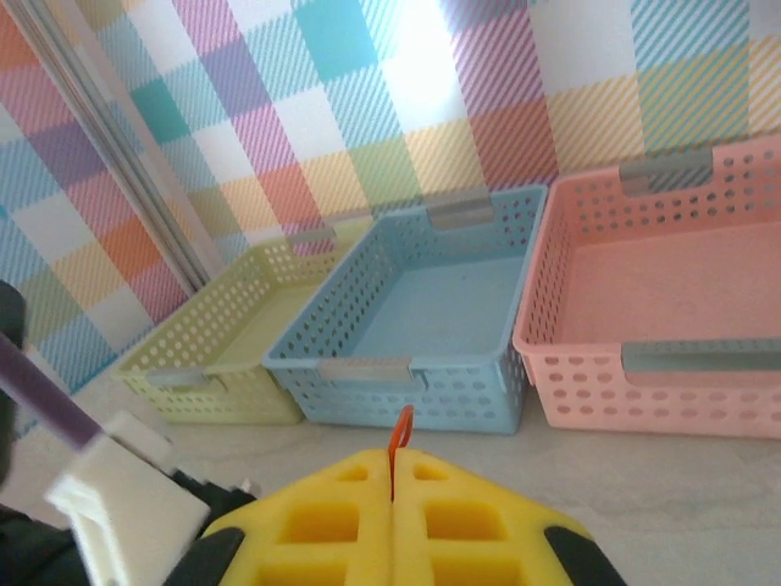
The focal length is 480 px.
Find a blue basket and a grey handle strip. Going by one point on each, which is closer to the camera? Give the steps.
Blue basket: at (408, 324), depth ≈ 52.6 cm
Grey handle strip: at (758, 353), depth ≈ 23.8 cm
Compare the depths: 23.8 < 52.6
Closer to the camera: grey handle strip
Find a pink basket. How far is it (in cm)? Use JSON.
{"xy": [649, 322], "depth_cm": 39.8}
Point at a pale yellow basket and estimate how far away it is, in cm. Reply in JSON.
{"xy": [199, 371], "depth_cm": 42.7}
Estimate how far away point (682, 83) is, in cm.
45.3
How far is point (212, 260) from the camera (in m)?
0.902
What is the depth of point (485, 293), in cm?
52.3
